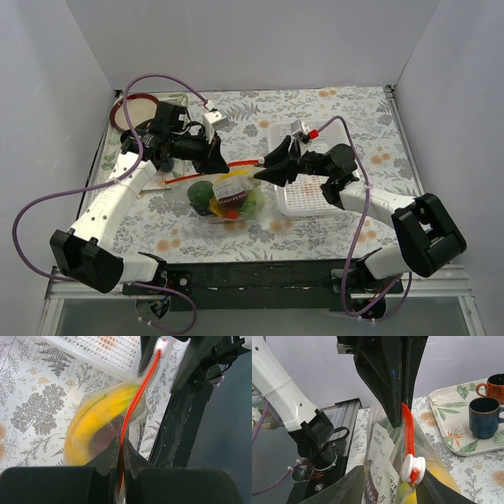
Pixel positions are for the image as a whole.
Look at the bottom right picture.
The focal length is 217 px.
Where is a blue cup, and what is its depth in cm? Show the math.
Pixel: (489, 416)
Edge pixels: (470, 429), (499, 402)
Size in the image = √((499 − 470)² + (429 − 402)²) = 40 px
Real size ≈ 8.5 cm
Distance = focal length × real size ÷ size in the image = 217 × 8.5 ÷ 40 = 46.1 cm
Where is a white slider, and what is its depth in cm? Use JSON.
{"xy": [411, 469], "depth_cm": 12.4}
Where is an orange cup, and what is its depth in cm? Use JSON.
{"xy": [500, 386], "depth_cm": 53.9}
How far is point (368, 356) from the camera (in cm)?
20.4
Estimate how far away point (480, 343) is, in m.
0.66
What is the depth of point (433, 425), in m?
0.59
